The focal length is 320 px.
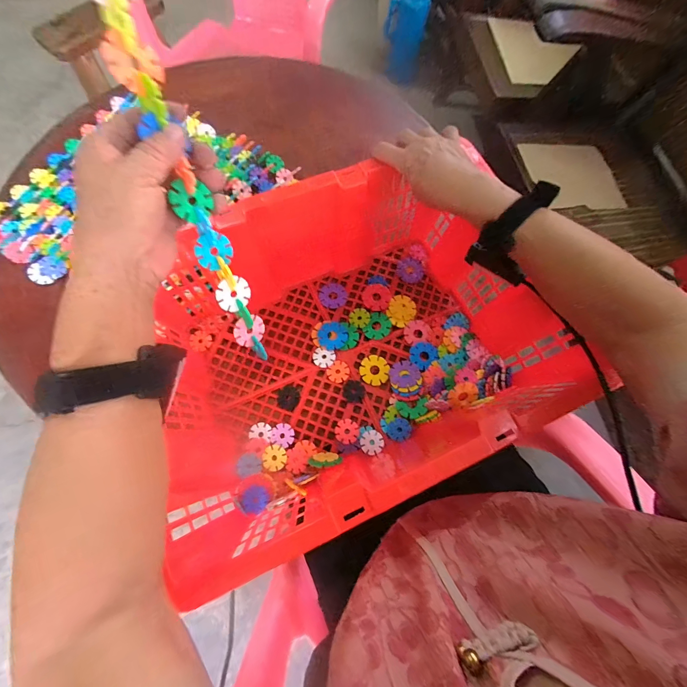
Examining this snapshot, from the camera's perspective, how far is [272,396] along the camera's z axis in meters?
0.455

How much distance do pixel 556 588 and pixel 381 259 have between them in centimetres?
44.5

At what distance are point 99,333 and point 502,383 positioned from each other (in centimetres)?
44.5

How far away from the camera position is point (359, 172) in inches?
15.35

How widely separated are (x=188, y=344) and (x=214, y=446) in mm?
150

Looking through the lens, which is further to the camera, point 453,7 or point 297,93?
point 453,7

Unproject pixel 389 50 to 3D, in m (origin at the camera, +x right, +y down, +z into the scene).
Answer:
(0.184, -1.166, 1.293)

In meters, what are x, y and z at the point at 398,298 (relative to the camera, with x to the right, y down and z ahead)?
(0.086, -0.070, 0.505)

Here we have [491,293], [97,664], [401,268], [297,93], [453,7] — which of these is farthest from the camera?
[453,7]

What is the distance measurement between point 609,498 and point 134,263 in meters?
0.552

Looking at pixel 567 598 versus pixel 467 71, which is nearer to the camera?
pixel 567 598

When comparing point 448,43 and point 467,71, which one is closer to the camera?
point 467,71

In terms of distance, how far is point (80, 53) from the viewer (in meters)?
0.888

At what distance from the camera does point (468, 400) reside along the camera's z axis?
438 millimetres

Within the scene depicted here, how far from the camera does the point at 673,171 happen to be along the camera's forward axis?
671 millimetres

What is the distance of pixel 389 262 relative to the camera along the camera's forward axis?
20.73 inches

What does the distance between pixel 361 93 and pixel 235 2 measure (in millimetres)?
693

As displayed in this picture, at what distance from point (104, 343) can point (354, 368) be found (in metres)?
0.317

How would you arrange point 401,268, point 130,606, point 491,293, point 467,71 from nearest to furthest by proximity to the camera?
1. point 130,606
2. point 491,293
3. point 401,268
4. point 467,71

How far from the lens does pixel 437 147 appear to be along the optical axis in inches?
13.77

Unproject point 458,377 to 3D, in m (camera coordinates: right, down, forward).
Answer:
(0.158, 0.047, 0.446)

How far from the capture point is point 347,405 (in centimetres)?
44.9

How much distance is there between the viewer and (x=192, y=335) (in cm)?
47.6
